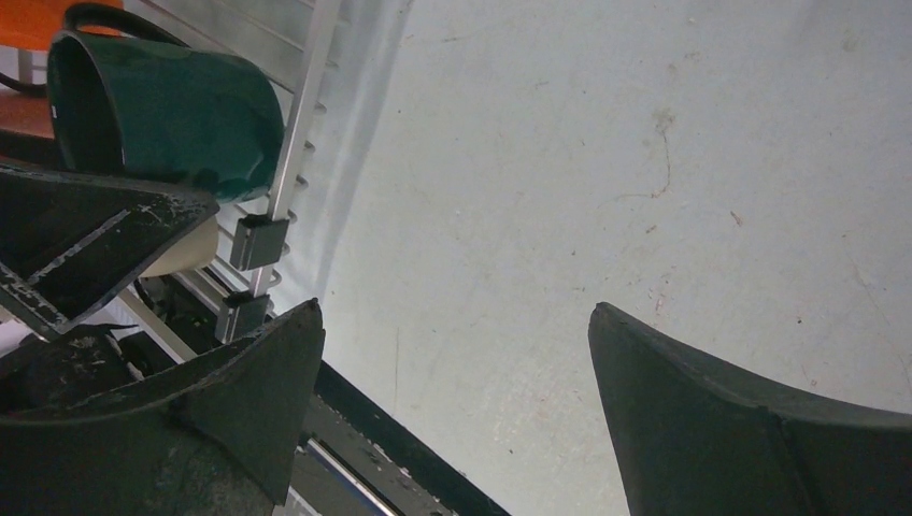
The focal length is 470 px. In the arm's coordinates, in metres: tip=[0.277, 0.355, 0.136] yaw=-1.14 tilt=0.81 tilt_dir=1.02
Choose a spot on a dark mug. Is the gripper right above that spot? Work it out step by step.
Dark mug: pixel (166, 112)
Going straight down, the gripper lands at: (570, 242)
Error right in the picture ≈ -0.155 m
Error up in the picture ≈ 0.066 m
Picture right, in the arm's axes = (cos(yaw), sin(yaw)) = (cos(-1.14), sin(-1.14)) = (0.418, -0.909)
Picture up, in the arm's axes = (-sin(yaw), cos(yaw)) = (0.909, 0.418)
Move = error right · picture right + error up · picture up = -0.155 · (0.418, -0.909) + 0.066 · (0.909, 0.418) = (-0.005, 0.168) m
New position = tip + move = (0.277, 0.355) + (-0.005, 0.168) = (0.272, 0.523) m
Length of the move = √((-0.005)² + 0.168²) = 0.168 m
Lined up (within 0.02 m)? 0.168 ≥ 0.02, so no
